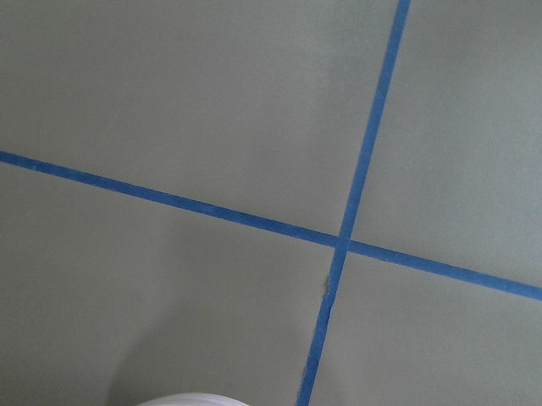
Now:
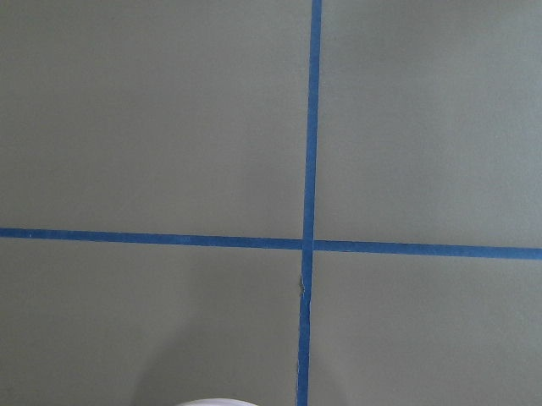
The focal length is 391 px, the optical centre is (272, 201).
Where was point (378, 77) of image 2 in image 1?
[462, 72]
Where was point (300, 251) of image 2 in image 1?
[332, 249]
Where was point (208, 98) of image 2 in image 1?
[264, 54]
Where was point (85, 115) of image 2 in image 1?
[118, 42]
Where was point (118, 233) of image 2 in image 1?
[134, 185]
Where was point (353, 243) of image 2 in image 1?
[393, 252]
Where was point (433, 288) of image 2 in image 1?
[469, 319]
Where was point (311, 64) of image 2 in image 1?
[389, 40]
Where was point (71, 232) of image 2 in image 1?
[81, 172]
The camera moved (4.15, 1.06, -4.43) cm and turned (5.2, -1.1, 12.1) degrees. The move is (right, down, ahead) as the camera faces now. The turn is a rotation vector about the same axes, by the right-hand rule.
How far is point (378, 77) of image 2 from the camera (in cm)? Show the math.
Same point in image 1: (462, 72)
Lens distortion: small
Corrected for the turn = (462, 72) rotated by (-5.2, 1.1, -12.1) degrees = (438, 73)
Disparity in x = 438 - 378 = 60 px
Pixels from centre = 438 - 272 = 166 px
Depth = (focal length * move right - pixels from centre * move ahead) / disparity = (391 * 4.15 - 166 * (-4.43)) / 60 = (1622.65 - (-735.38)) / 60 = 2358.03 / 60 = 39.3 cm
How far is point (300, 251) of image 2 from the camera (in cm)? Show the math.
Same point in image 1: (332, 249)
Lens distortion: small
Corrected for the turn = (332, 249) rotated by (-5.2, 1.1, -12.1) degrees = (353, 271)
Disparity in x = 353 - 300 = 53 px
Pixels from centre = 353 - 272 = 81 px
Depth = (focal length * move right - pixels from centre * move ahead) / disparity = (391 * 4.15 - 81 * (-4.43)) / 53 = (1622.65 - (-358.83)) / 53 = 1981.48 / 53 = 37.4 cm
